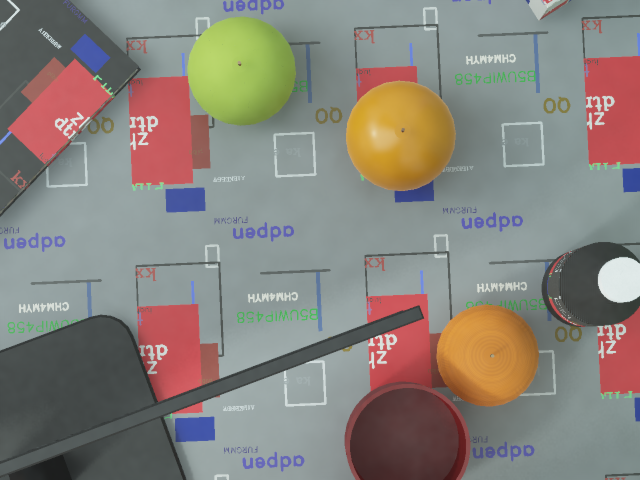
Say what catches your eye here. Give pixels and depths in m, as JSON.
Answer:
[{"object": "bottle", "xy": [593, 285], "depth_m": 1.400}]

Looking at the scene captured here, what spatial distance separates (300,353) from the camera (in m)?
1.112

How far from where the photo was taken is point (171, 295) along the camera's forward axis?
62.66 inches

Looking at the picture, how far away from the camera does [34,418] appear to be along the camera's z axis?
1577 mm

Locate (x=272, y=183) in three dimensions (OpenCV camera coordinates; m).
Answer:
(-0.037, -0.044, 1.596)

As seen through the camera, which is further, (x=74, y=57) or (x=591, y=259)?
(x=74, y=57)

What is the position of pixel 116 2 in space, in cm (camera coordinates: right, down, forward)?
(-16.0, -18.7, 160.3)

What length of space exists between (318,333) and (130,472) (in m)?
0.181

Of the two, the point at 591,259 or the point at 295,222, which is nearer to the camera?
the point at 591,259

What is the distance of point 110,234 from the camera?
5.229 feet

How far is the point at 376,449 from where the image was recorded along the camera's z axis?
1.581m

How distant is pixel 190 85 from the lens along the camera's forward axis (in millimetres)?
1554

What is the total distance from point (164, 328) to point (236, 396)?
77mm

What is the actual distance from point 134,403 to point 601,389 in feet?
1.194

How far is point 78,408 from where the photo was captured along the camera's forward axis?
157.7 cm

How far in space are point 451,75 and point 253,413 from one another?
0.307 m

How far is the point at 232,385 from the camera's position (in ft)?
3.645
